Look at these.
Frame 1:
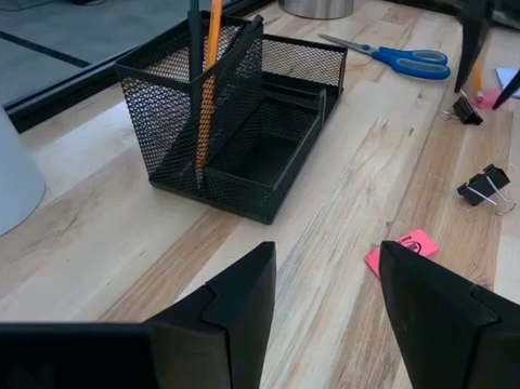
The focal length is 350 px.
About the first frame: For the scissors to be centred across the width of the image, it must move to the left.
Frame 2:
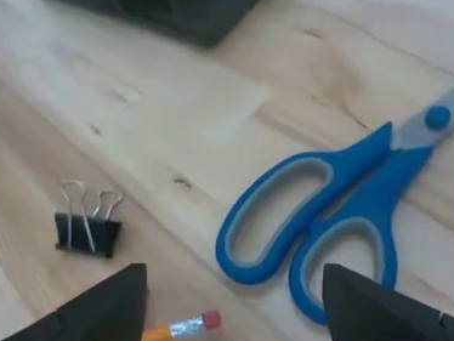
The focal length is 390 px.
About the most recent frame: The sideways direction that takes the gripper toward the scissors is right.
